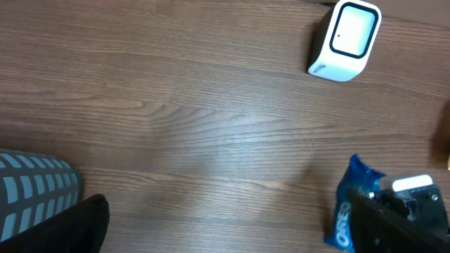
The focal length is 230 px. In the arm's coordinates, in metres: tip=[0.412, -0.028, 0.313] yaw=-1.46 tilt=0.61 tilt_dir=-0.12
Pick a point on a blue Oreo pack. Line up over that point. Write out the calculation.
Blue Oreo pack: pixel (361, 178)
Where the gripper would land: (197, 169)
Error right in the picture ≈ 0.232 m
Error up in the picture ≈ -0.008 m
Picture right, in the arm's axes = (cos(yaw), sin(yaw)) = (cos(-1.46), sin(-1.46)) = (0.111, -0.994)
Picture up, in the arm's axes = (-sin(yaw), cos(yaw)) = (0.994, 0.111)
Move = error right × picture right + error up × picture up = 0.232 × (0.111, -0.994) + (-0.008) × (0.994, 0.111) = (0.018, -0.231) m
New position = tip + move = (0.412, -0.028) + (0.018, -0.231) = (0.430, -0.259) m
Distance to move = √(0.018² + (-0.231)²) = 0.232 m
Lined up already (within 0.02 m)? 0.232 ≥ 0.02, so no
